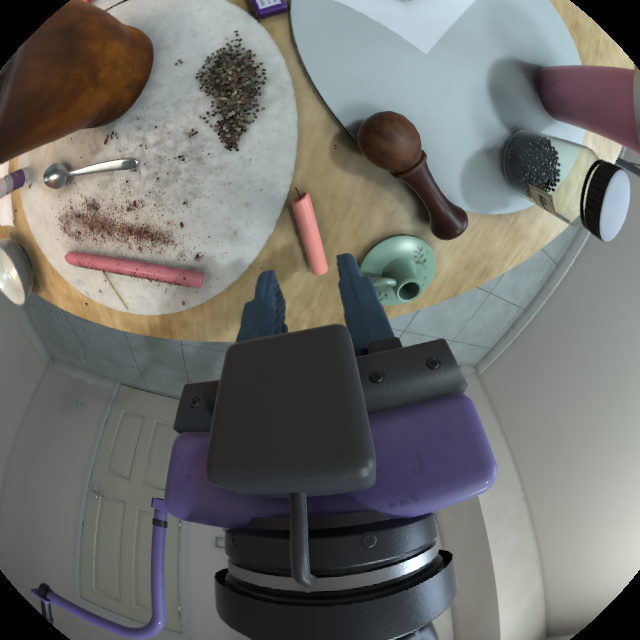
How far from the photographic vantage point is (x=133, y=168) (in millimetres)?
135

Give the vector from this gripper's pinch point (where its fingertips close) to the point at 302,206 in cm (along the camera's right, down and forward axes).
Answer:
(-0.7, -6.2, 1.8)

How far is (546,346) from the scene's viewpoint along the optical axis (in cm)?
116.2

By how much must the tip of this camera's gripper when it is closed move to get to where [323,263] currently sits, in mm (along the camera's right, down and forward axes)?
(10, -24, 57)

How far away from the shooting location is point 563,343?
1.03m

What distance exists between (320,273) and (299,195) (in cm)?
7.2

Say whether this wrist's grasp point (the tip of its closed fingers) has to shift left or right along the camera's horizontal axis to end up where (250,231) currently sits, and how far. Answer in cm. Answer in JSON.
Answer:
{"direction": "left", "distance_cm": 5.3}

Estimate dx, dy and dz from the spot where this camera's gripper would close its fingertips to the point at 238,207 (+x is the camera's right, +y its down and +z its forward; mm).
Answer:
(-60, -67, 24)

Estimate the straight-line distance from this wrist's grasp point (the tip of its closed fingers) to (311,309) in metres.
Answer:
0.11

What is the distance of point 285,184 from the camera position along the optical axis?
171mm

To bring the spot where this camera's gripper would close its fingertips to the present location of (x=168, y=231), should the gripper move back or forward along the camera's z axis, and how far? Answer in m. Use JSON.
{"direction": "forward", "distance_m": 0.028}

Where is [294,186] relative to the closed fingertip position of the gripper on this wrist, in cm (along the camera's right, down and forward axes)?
(-1.4, -8.2, 2.0)

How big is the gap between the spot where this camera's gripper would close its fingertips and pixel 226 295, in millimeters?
127

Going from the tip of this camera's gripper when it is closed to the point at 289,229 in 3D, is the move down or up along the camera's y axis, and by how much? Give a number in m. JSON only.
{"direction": "up", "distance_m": 0.053}

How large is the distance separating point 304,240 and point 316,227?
0.59 inches

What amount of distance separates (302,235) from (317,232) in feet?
0.04

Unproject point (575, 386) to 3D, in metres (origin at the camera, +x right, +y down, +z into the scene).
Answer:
(1.587, 0.413, 0.879)

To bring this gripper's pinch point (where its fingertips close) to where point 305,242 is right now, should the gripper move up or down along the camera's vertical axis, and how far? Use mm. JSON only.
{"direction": "up", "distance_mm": 39}

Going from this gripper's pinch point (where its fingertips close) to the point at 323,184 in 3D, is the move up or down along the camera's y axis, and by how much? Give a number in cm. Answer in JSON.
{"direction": "up", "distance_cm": 8.3}

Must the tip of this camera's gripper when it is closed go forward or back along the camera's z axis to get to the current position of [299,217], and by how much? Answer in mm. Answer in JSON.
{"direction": "forward", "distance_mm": 25}
